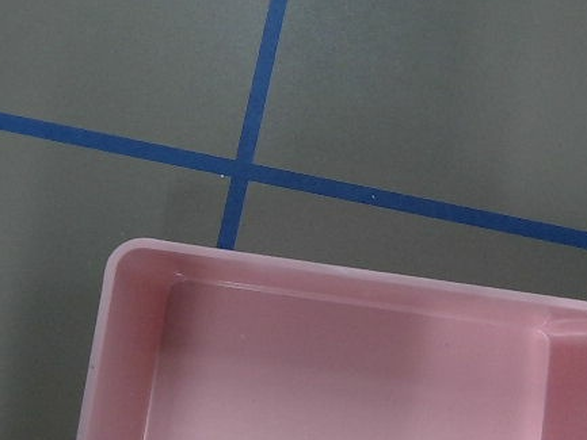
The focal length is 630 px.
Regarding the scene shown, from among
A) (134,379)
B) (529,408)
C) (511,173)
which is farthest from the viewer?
(511,173)

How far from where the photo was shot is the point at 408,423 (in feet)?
1.14

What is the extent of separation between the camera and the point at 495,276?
0.37 m

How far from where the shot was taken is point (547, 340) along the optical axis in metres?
0.36

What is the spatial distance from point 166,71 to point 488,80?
0.631 ft

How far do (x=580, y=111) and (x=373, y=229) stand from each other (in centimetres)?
14.5

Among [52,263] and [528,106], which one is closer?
[52,263]

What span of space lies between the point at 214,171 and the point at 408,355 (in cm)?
15.4

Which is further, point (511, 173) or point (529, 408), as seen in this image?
point (511, 173)

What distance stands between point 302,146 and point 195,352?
0.440 feet

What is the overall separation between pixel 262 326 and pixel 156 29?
0.19m

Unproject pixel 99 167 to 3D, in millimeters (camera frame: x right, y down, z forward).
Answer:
(-113, -31, 364)

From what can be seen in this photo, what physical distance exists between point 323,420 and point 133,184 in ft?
0.57

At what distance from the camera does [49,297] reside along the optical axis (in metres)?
0.35

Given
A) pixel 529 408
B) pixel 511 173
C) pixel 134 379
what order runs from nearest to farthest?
pixel 134 379 → pixel 529 408 → pixel 511 173

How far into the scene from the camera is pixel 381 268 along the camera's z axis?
0.36m

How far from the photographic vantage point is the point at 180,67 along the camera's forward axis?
1.231 feet

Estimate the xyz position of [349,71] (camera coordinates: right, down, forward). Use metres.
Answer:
(0.033, -0.089, 0.380)

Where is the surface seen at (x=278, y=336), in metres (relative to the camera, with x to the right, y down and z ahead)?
(-0.008, 0.066, 0.349)

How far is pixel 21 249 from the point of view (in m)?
0.36

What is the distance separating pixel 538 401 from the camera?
0.35 metres

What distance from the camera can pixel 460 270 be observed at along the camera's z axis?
366 millimetres
